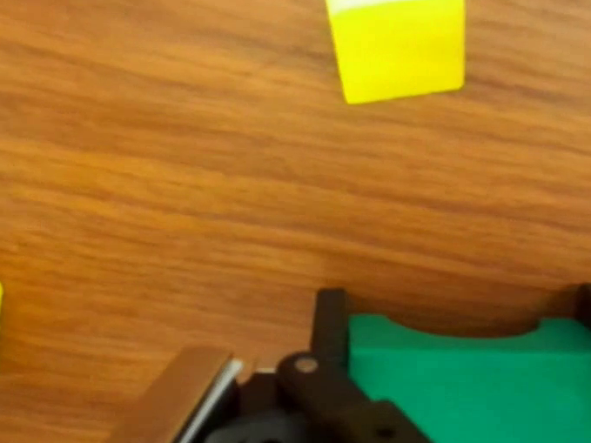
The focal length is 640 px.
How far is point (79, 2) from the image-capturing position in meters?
0.167

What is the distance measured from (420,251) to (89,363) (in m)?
0.097

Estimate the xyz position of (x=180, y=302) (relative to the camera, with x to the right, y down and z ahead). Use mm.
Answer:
(-31, 22, 176)

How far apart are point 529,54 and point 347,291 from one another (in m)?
0.075

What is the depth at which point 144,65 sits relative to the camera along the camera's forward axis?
0.167 m

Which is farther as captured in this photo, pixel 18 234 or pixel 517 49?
pixel 18 234

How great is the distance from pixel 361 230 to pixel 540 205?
4.6cm

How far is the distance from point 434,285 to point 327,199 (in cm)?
3.6

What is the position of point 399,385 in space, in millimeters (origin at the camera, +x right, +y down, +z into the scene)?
(23, 36, 138)

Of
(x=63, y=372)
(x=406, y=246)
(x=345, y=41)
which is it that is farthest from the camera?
(x=63, y=372)

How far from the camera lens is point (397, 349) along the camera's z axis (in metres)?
0.138

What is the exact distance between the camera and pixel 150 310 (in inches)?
6.99

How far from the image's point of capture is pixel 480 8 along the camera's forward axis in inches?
5.97

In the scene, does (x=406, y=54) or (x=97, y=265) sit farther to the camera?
(x=97, y=265)

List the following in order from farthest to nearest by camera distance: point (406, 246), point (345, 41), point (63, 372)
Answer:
point (63, 372) → point (406, 246) → point (345, 41)

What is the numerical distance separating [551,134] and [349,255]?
5.9 centimetres

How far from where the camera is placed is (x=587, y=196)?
0.155 m

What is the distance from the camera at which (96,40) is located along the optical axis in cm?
16.8

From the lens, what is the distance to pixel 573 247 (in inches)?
6.18

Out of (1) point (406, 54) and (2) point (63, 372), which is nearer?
(1) point (406, 54)

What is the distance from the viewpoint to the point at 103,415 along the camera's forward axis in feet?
0.607

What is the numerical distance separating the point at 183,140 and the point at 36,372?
0.079m

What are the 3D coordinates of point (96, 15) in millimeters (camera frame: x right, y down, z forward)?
(-49, -51, 167)
